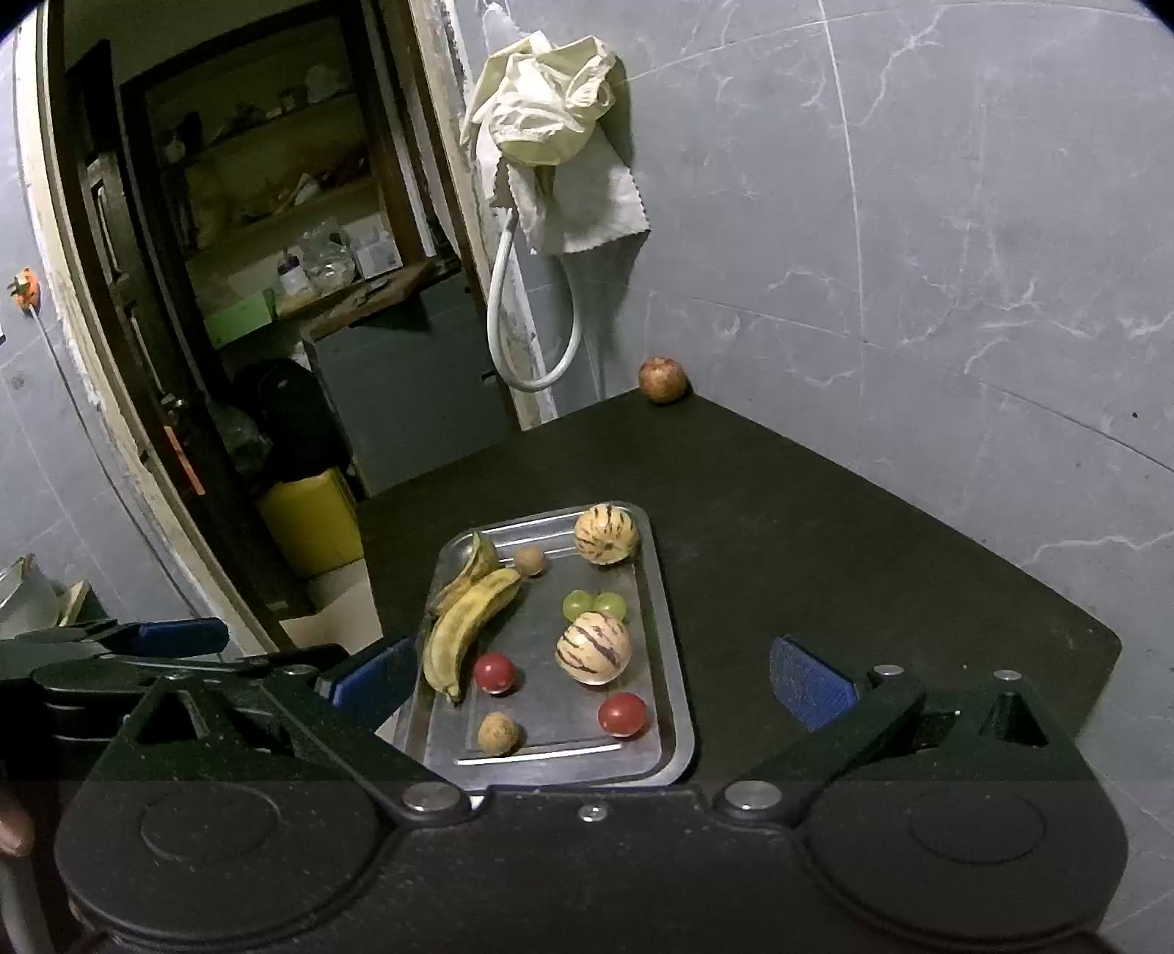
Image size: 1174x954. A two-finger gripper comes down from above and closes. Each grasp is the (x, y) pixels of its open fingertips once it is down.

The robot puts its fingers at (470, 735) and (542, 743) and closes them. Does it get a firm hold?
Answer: Yes

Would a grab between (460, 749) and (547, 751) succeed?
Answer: Yes

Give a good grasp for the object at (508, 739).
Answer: [[473, 761], [533, 727]]

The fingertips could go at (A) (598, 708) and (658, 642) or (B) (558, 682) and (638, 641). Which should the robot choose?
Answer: B

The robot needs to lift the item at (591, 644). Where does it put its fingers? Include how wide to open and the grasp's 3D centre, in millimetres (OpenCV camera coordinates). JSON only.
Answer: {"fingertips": [[548, 669], [645, 649]], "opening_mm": 70, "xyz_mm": [1, 108, 375]}

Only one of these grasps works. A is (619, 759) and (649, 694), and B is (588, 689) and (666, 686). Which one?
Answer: A

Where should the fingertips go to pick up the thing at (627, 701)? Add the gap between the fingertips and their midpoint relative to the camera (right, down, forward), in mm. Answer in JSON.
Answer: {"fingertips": [[589, 734], [661, 713]], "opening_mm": 50, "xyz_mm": [20, 145, 344]}

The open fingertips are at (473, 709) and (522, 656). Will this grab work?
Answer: Yes

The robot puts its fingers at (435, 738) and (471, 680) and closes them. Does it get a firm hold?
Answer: No

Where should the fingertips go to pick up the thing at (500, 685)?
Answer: [[470, 699], [529, 669]]

